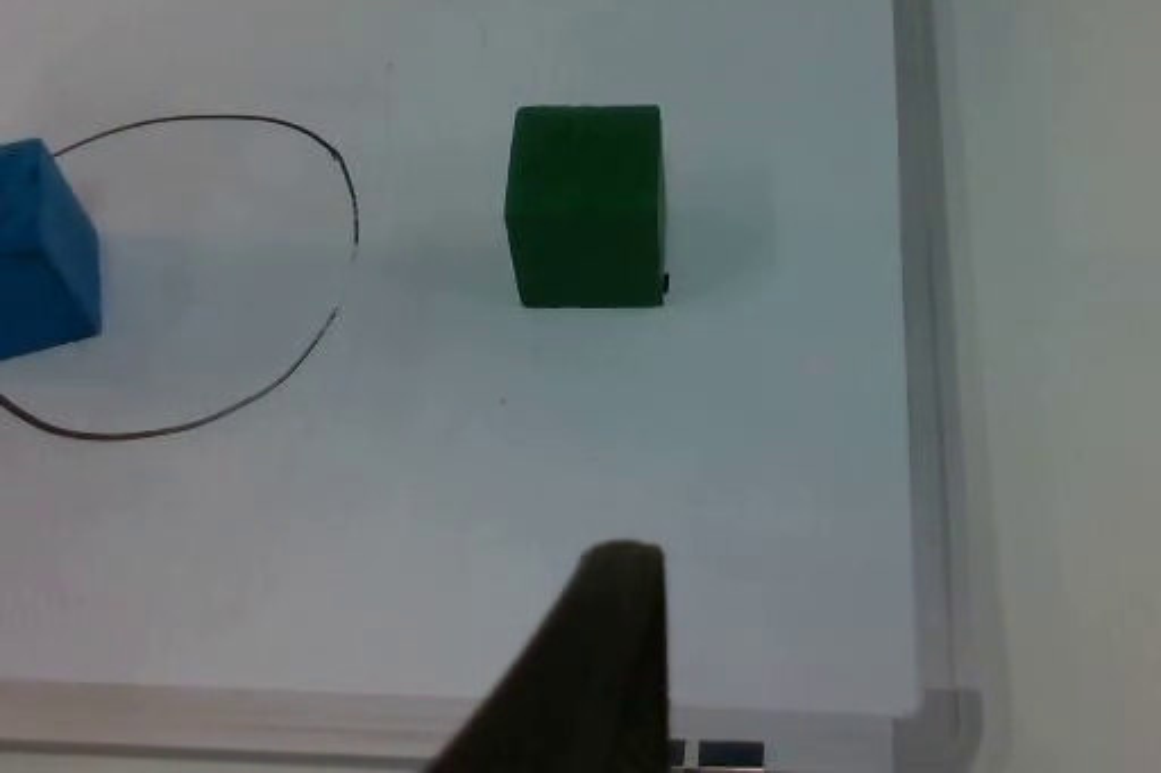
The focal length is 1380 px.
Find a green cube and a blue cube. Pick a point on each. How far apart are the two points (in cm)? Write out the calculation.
Green cube: pixel (586, 202), depth ≈ 43.1 cm
Blue cube: pixel (41, 255), depth ≈ 43.0 cm
Difference in the image plane ≈ 16.8 cm
Depth difference = 43.1 - 43.0 = 0.1 cm
Total distance = √(difference in the image plane² + depth difference²) = √(16.8² + 0.1²) = 16.8 cm
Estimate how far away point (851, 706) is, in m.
0.381
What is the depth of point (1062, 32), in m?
0.554
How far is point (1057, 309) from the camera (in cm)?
46.7
